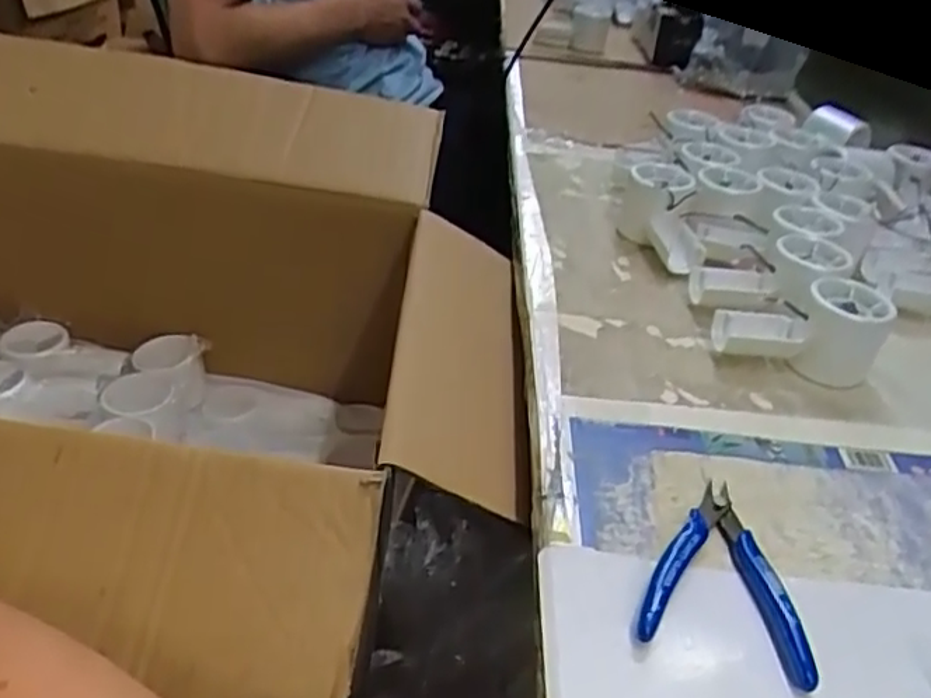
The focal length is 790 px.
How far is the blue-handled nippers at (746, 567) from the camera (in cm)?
39.9
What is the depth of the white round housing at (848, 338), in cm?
56.1
